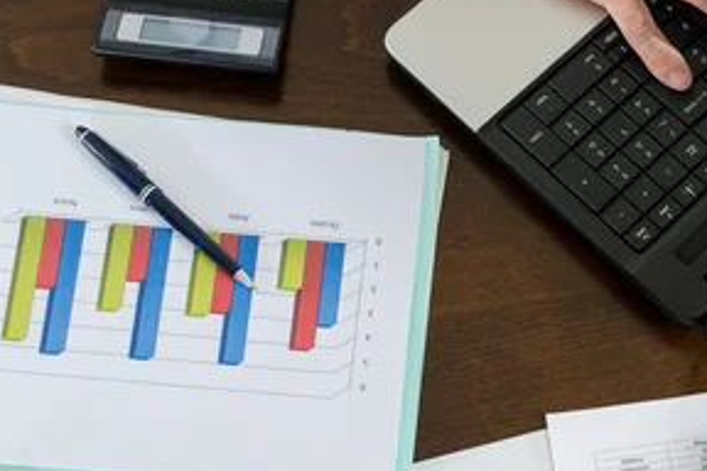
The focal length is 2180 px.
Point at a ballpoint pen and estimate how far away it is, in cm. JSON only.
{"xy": [160, 202], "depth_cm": 119.0}
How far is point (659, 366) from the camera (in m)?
1.209
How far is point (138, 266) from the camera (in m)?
1.194
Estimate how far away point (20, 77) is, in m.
1.228
